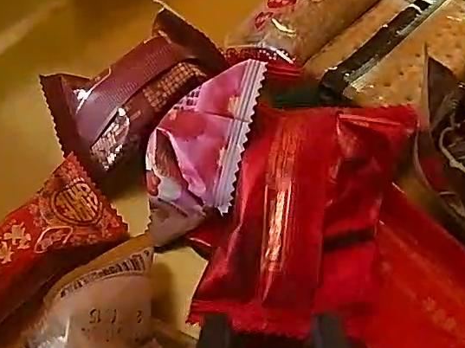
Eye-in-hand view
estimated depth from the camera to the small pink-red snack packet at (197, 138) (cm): 15.5
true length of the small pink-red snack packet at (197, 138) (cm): 5.4
